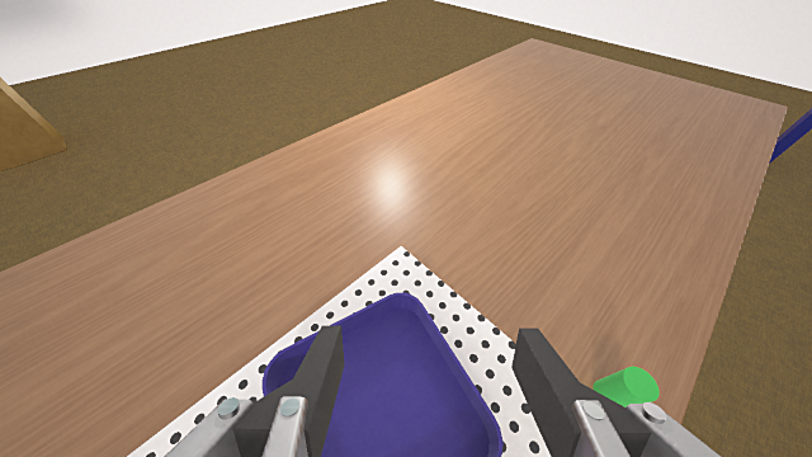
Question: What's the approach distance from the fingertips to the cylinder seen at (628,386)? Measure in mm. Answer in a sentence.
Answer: Moving straight along its axis, the tool tip reaches the level of the cylinder seen at (628,386) after 107 mm.

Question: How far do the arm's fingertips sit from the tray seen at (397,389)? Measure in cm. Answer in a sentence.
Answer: The straight-line distance between the gripper tips and the tray seen at (397,389) is 23.5 cm.

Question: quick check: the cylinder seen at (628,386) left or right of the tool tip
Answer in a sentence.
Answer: To bring the tool in line with the cylinder seen at (628,386), nudge it right.

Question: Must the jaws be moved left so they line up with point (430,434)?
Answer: No.

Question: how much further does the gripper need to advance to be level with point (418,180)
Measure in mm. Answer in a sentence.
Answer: Along the tool axis, point (418,180) sits beyond the tool tip by 439 mm.

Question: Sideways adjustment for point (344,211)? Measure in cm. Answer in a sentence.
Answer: The lateral offset of point (344,211) from the gripper fingertips is 11.3 cm left.

